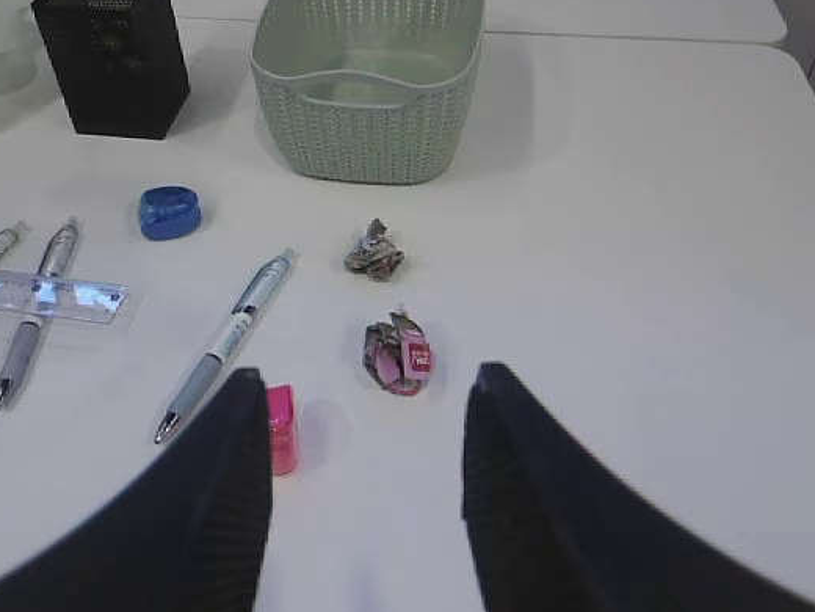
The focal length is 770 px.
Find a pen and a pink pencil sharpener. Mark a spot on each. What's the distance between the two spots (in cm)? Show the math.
Pen: pixel (270, 275), depth ≈ 47.9 cm
Pink pencil sharpener: pixel (281, 396), depth ≈ 38.3 cm
Gap in the image plane ≈ 5.7 cm
Depth gap = 47.9 - 38.3 = 9.6 cm
Distance = √(gap in the image plane² + depth gap²) = √(5.7² + 9.6²) = 11.2 cm
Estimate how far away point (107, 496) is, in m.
0.384
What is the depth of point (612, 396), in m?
0.418
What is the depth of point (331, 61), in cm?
67.0
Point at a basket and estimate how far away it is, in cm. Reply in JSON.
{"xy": [364, 52], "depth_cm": 67.9}
